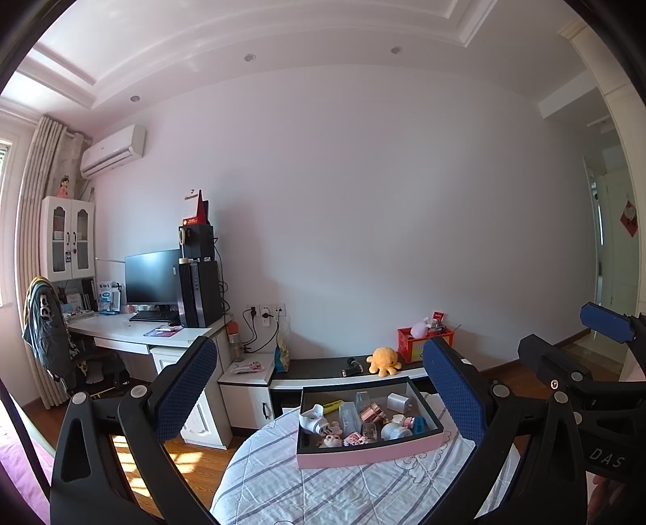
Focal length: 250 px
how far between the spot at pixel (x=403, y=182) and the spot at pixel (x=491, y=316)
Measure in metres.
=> 1.22 m.
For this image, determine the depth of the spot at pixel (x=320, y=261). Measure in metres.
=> 1.56 m.
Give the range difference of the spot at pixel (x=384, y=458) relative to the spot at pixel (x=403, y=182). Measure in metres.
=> -1.19 m.
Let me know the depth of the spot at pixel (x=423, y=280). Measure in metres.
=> 1.55 m.
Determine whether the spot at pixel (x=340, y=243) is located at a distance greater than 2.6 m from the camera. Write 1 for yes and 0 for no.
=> 0
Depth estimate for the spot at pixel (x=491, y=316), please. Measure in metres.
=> 1.55 m.
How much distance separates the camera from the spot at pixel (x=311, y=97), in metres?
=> 1.53 m.
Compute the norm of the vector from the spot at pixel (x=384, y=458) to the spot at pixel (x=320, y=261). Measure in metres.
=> 1.27 m.
